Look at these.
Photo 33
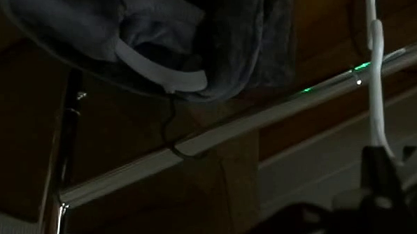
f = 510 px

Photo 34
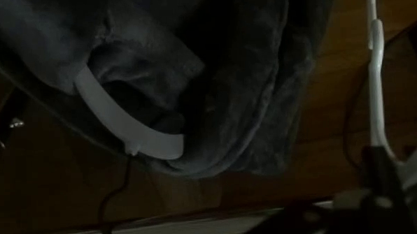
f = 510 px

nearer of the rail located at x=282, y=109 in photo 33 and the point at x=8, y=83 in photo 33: rail located at x=282, y=109 in photo 33
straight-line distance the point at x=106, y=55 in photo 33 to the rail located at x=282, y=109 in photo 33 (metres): 0.18
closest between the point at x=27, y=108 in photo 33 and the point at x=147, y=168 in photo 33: point at x=147, y=168 in photo 33
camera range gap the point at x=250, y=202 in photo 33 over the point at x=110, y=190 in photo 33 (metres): 0.86
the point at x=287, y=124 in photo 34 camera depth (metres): 0.57
